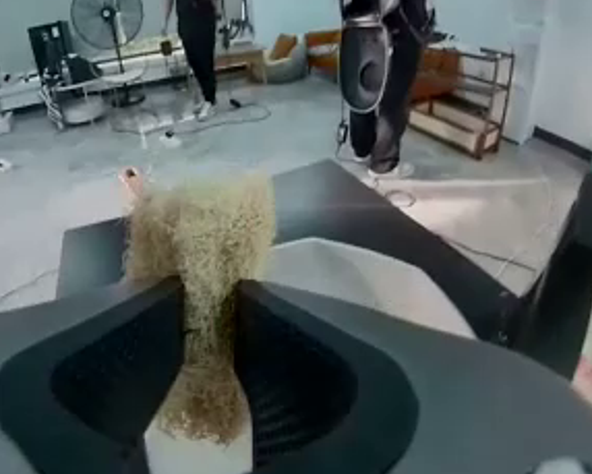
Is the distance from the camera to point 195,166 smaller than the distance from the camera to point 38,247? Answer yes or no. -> no
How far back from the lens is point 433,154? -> Its depth is about 2.05m.
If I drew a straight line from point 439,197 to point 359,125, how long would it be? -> They're about 0.60m apart.
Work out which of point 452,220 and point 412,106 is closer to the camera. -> It looks like point 452,220 is nearer.
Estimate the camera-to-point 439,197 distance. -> It's 1.73m away.
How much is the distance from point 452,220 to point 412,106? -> They're about 1.11m apart.
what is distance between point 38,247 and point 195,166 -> I'd say 1.09m.
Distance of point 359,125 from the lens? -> About 1.74m from the camera.
